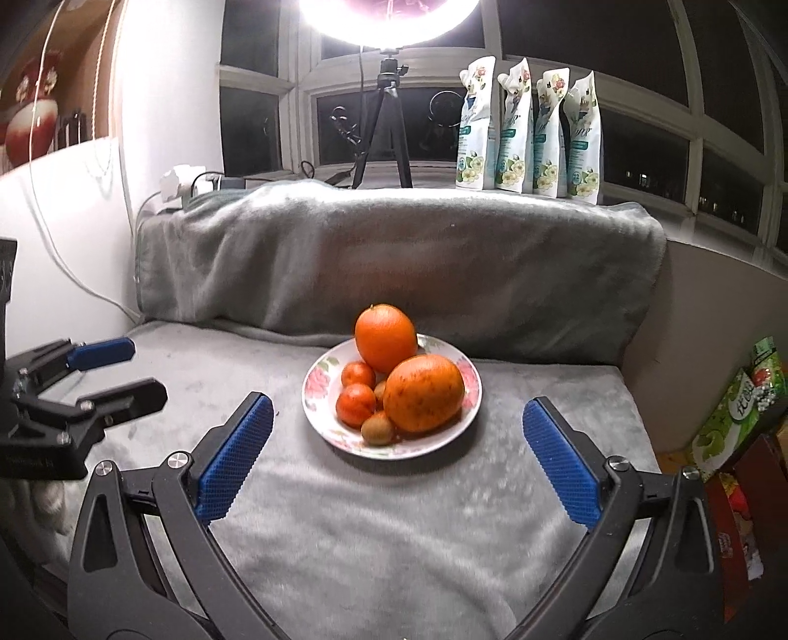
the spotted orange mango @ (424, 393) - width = 0.072 m
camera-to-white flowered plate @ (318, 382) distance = 0.306 m
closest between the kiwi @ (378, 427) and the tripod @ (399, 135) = the kiwi
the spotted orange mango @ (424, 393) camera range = 0.232 m
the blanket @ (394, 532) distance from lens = 0.183 m
